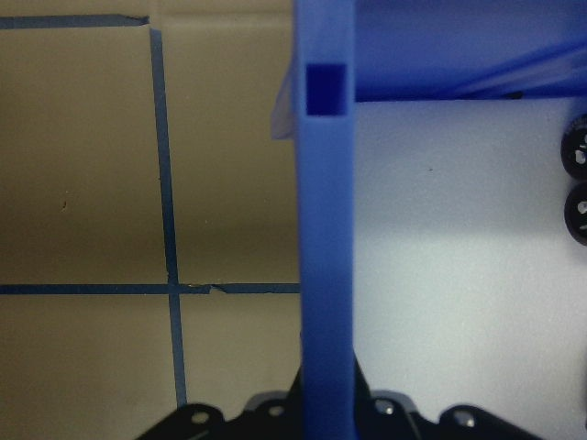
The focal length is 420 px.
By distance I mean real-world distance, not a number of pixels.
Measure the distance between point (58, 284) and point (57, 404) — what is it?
0.128 m

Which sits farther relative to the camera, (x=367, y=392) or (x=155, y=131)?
(x=155, y=131)

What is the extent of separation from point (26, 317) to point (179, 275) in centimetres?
15.8

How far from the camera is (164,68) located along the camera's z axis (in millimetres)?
367

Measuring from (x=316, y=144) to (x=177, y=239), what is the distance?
325 millimetres

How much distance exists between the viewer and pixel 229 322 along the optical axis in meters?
0.407

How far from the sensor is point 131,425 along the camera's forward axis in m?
0.428

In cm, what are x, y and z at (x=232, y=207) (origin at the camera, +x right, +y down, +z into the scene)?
(-5.9, -1.1, 38.7)

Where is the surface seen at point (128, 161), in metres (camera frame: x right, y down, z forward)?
(-0.151, -0.052, 0.381)

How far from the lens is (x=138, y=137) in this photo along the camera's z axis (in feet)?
1.239

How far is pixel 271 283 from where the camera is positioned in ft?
1.311

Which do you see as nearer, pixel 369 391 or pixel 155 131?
pixel 369 391

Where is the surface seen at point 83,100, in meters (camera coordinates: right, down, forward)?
(-0.188, -0.105, 0.373)

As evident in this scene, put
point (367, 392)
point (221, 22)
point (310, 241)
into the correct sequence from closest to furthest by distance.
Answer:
point (310, 241), point (367, 392), point (221, 22)

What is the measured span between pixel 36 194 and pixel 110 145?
3.36 inches

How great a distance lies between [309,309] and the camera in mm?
102

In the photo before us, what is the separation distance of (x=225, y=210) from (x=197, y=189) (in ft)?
0.102

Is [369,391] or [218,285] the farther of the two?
[218,285]

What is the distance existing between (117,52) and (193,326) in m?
0.257

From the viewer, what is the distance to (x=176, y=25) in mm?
361

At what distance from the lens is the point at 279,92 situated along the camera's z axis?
359 mm

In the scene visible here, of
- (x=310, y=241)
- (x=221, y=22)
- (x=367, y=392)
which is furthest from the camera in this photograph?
(x=221, y=22)

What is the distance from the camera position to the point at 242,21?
35.9cm
